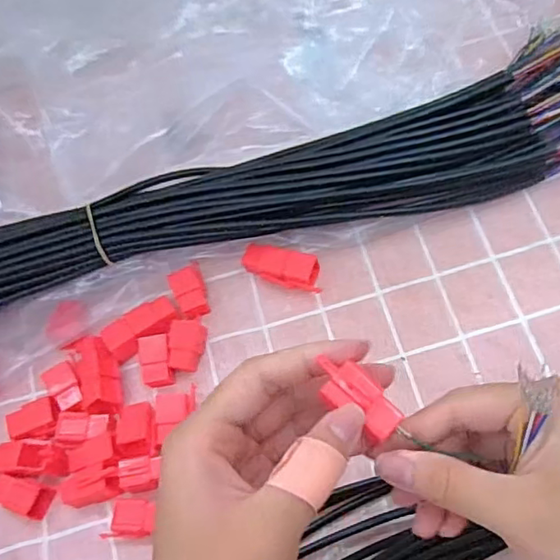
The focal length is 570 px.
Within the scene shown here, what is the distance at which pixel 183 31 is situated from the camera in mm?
491

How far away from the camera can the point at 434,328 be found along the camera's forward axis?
356 mm

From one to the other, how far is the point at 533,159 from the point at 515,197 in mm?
27

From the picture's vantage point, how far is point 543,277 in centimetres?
35.9

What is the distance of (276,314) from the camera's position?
385mm

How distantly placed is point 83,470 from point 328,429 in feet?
0.66

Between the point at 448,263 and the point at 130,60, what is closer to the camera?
the point at 448,263

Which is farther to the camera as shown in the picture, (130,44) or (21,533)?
(130,44)

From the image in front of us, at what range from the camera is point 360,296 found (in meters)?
0.38

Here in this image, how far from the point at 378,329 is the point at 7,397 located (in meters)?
0.25

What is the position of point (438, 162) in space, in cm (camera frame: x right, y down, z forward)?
(11.0, -7.6, 40.0)

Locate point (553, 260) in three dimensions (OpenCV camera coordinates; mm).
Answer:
(179, -11, 364)

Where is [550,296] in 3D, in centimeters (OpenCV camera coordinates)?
(17.3, 1.1, 35.1)

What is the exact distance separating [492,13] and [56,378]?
0.42 meters

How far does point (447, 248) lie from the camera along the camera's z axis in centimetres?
38.4

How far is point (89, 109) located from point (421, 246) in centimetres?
25.7

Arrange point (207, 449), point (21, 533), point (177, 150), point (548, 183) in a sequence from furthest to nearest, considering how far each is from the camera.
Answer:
point (177, 150), point (548, 183), point (21, 533), point (207, 449)

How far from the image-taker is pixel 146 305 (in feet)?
1.28

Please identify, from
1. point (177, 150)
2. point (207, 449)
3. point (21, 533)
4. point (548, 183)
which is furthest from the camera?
point (177, 150)

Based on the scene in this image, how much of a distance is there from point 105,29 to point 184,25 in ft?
0.19

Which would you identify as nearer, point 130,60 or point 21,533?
point 21,533

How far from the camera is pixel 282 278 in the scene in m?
0.38

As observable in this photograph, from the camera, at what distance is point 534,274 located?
362 millimetres
